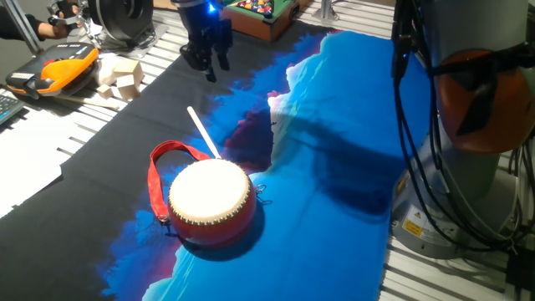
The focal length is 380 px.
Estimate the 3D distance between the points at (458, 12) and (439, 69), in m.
0.07
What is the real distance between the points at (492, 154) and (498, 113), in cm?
5.7
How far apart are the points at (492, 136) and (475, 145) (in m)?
0.03
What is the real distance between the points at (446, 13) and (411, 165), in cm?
32.3
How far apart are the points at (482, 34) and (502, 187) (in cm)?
31.5
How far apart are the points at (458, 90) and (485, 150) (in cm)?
8.6
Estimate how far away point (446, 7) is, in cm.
46.2
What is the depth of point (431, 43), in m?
0.50
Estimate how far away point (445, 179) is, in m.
0.66
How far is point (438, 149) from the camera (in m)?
0.67
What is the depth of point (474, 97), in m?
0.47
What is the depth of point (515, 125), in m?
0.47
